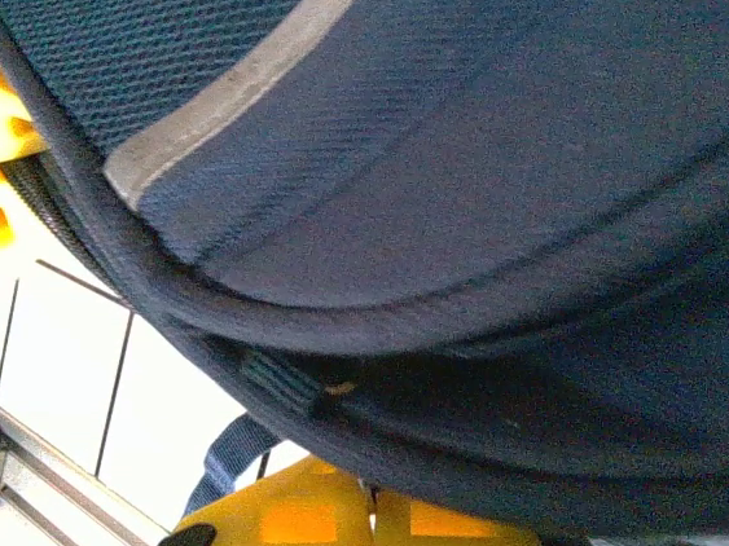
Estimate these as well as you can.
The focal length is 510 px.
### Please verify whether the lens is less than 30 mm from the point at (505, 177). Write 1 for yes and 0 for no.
0

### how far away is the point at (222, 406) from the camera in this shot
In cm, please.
approximately 23.6 cm

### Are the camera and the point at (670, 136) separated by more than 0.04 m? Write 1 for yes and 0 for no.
1

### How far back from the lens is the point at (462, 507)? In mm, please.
approximately 60 mm

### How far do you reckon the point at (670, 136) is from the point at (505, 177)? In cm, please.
approximately 1.9 cm

